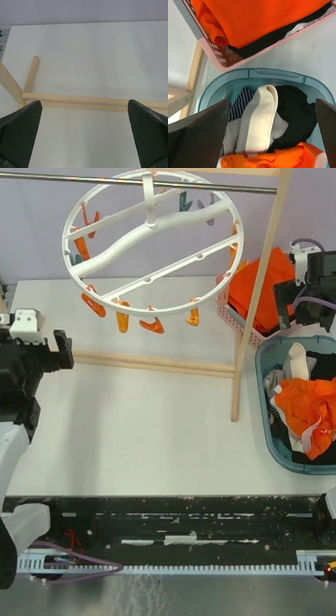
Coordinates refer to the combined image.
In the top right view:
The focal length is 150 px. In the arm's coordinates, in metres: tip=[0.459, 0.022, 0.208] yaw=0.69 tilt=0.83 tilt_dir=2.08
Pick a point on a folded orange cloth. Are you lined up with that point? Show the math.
Folded orange cloth: at (259, 17)
Where the gripper would land if it went straight down: (258, 88)
Offset right in the picture ≈ -0.001 m
Offset up in the picture ≈ 0.119 m
Picture right, in the arm's axes = (cos(yaw), sin(yaw)) = (cos(0.69), sin(0.69)) = (0.771, 0.637)
Picture up, in the arm's axes = (-sin(yaw), cos(yaw)) = (-0.637, 0.771)
Move = offset right · picture right + offset up · picture up = -0.001 · (0.771, 0.637) + 0.119 · (-0.637, 0.771) = (-0.077, 0.091) m
New position = tip + move = (0.459, 0.022) + (-0.077, 0.091) = (0.382, 0.113) m
Length of the move = √((-0.077)² + 0.091²) = 0.119 m
Lined up (within 0.02 m)? 0.119 ≥ 0.02, so no
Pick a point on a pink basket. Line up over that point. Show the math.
Pink basket: at (231, 57)
Where the gripper would land if it went straight down: (258, 88)
Offset right in the picture ≈ -0.050 m
Offset up in the picture ≈ 0.058 m
Picture right, in the arm's axes = (cos(yaw), sin(yaw)) = (cos(0.69), sin(0.69)) = (0.771, 0.637)
Picture up, in the arm's axes = (-sin(yaw), cos(yaw)) = (-0.637, 0.771)
Move = offset right · picture right + offset up · picture up = -0.050 · (0.771, 0.637) + 0.058 · (-0.637, 0.771) = (-0.075, 0.013) m
New position = tip + move = (0.459, 0.022) + (-0.075, 0.013) = (0.384, 0.035) m
Length of the move = √((-0.075)² + 0.013²) = 0.076 m
Lined up before the move (within 0.02 m)? 0.076 ≥ 0.02, so no
